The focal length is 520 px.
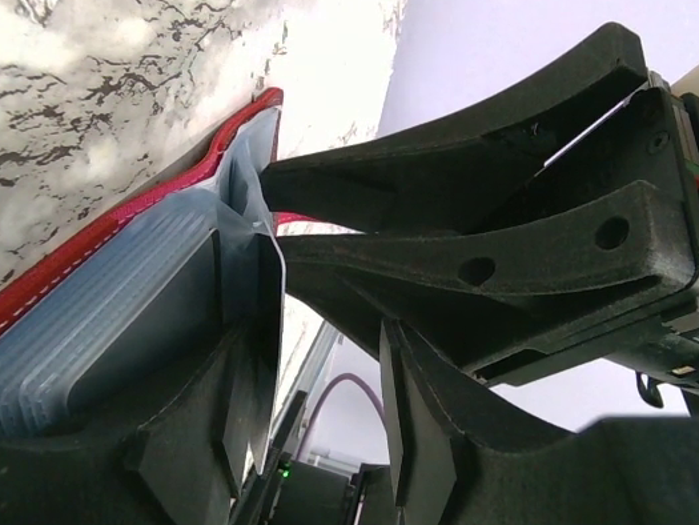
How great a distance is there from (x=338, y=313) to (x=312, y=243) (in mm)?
32

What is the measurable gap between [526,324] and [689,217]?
47 mm

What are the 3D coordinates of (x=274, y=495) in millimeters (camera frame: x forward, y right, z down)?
(397, -57, 178)

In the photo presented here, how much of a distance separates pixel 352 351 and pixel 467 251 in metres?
0.601

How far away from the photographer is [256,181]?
159mm

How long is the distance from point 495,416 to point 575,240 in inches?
2.21

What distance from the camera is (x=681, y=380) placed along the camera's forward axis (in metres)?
0.173

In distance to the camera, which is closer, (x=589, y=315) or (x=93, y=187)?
(x=93, y=187)

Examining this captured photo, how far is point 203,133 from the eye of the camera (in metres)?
0.139

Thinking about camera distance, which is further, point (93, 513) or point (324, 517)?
point (324, 517)

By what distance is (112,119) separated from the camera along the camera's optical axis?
3.86 inches

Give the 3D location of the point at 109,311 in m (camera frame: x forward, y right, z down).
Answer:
(0.090, -0.042, 0.008)

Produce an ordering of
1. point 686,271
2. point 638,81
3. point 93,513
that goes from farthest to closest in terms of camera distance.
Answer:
point 638,81
point 686,271
point 93,513

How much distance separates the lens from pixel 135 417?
77mm

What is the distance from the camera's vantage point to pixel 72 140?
8.9cm

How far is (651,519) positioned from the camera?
0.032 metres

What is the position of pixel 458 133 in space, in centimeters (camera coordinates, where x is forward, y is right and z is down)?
(16.1, 3.4, -4.0)

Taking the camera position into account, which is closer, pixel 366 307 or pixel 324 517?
pixel 366 307

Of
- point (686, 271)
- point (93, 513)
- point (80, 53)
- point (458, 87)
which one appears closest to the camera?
point (93, 513)

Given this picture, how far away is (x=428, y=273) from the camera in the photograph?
0.450 feet

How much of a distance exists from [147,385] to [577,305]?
0.098m

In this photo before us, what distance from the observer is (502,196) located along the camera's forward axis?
0.176m

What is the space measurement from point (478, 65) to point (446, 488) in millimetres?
538
